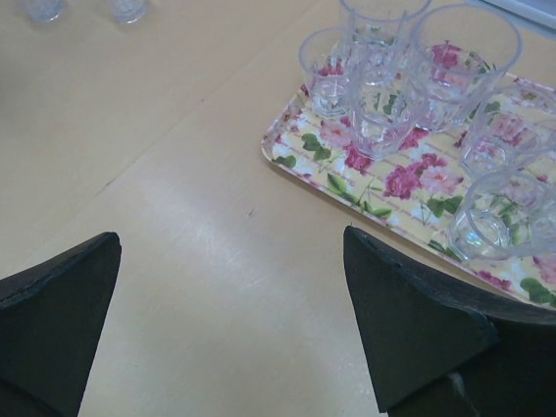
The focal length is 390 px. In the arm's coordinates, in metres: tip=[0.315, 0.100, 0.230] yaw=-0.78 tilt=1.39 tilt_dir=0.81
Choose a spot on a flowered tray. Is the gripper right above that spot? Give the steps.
Flowered tray: pixel (411, 192)
Spot straight below the gripper: (264, 329)
Offset right in the picture ≈ 0.141 m
Offset up in the picture ≈ 0.115 m
Picture right, in the arm's axes = (cos(yaw), sin(yaw)) = (cos(-0.78), sin(-0.78)) = (0.711, -0.703)
Picture up, in the arm's axes = (-sin(yaw), cos(yaw)) = (0.703, 0.711)
Move = offset right × picture right + offset up × picture up = 0.141 × (0.711, -0.703) + 0.115 × (0.703, 0.711) = (0.181, -0.017) m
Goal = tip + move = (0.315, 0.100) + (0.181, -0.017) = (0.496, 0.083) m
Length of the move = √(0.181² + (-0.017)²) = 0.182 m
Lined up (within 0.02 m)? 0.182 ≥ 0.02, so no
